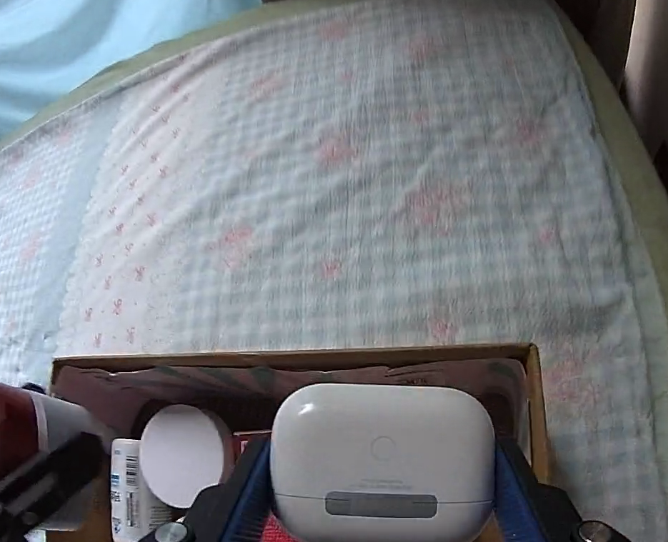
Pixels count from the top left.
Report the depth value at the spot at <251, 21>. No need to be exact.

54 centimeters

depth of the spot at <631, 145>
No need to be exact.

33 centimeters

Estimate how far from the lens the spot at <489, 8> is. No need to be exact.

43 centimeters

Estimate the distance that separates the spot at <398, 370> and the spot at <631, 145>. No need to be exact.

32 centimeters

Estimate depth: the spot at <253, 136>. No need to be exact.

43 centimeters

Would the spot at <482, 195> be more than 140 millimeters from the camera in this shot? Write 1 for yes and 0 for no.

1

